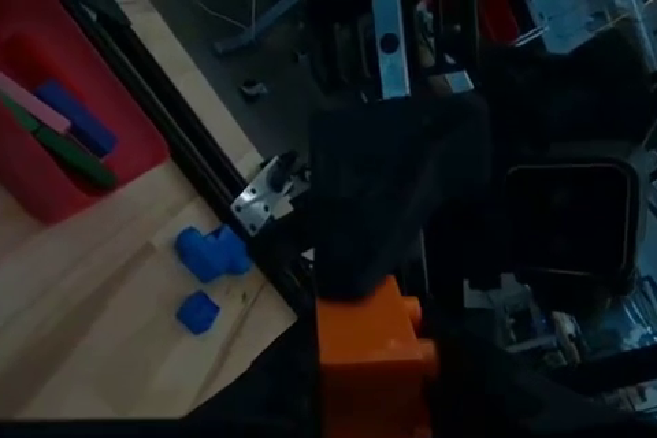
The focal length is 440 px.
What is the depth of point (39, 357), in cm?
32.4
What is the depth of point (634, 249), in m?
0.159
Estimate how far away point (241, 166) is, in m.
0.642
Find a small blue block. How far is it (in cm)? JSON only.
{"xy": [199, 310], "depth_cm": 44.8}
